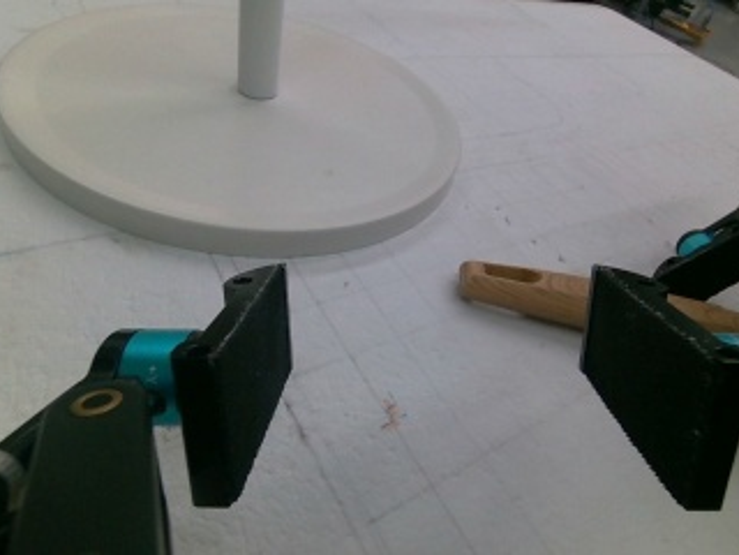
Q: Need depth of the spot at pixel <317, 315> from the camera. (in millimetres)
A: Roughly 175 mm from the viewpoint.
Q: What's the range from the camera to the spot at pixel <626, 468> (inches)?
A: The depth is 6.2 in.
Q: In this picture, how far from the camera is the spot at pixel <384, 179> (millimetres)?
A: The camera is 222 mm from the spot at pixel <384, 179>.
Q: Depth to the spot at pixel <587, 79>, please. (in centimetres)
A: Roughly 41.2 cm.
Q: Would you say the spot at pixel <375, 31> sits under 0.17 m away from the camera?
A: no
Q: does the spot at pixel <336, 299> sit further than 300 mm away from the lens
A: no
